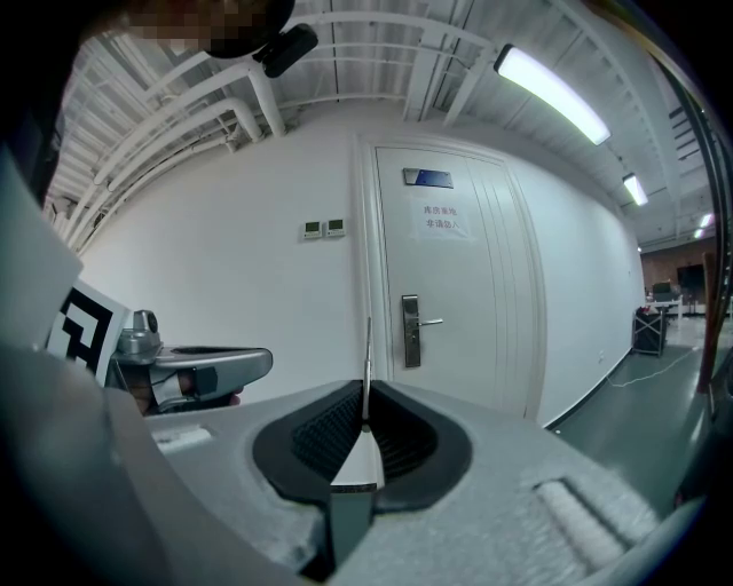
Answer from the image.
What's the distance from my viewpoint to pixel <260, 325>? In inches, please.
Its depth is about 28.5 inches.
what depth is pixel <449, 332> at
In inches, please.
Approximately 29.9 inches.
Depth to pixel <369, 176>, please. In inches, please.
The camera is 30.5 inches from pixel <369, 176>.
